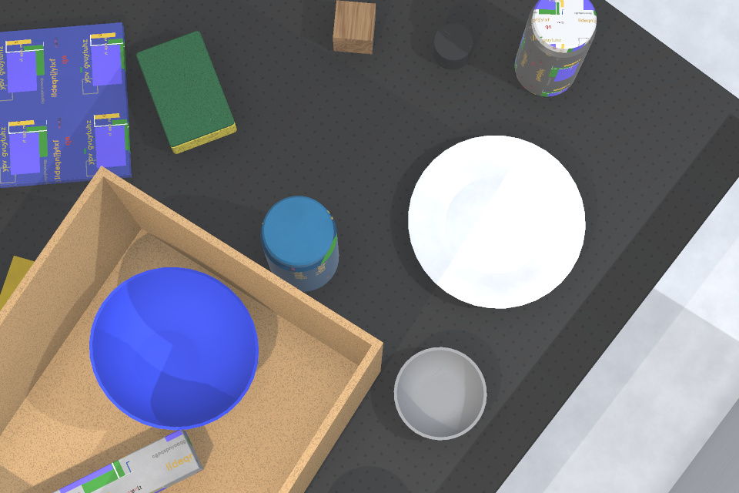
Q1. How far from the camera would you say the cube at (354, 27) is? Roughly is fine.
A1. 146 cm

Q2. Report the depth value at pixel (529, 469). Roughly is fine.
A2. 219 cm

Q3. How far is pixel (26, 365) from where the picture was taken? Roughly is fine.
A3. 136 cm

